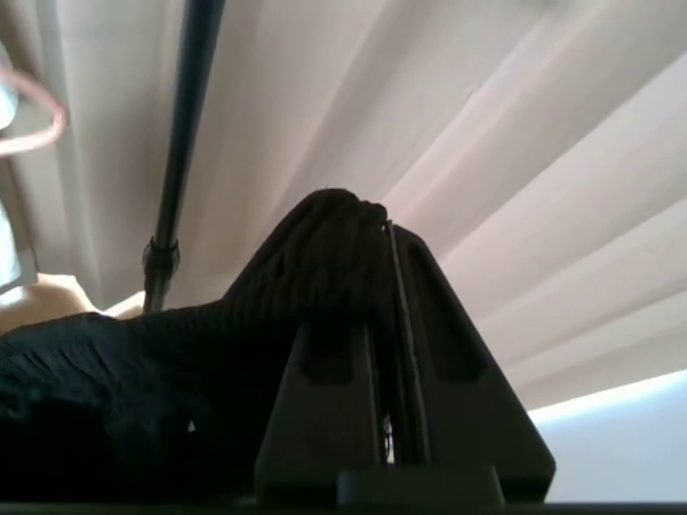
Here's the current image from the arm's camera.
Operator: How far off is the surface at x=600, y=140 from whoever took this picture?
Robot: 567 millimeters
Operator: Guess how far the surface at x=608, y=467 is from the lens.
Robot: 1070 millimeters
Operator: Find the depth of the surface at x=586, y=345.
Robot: 1038 millimeters
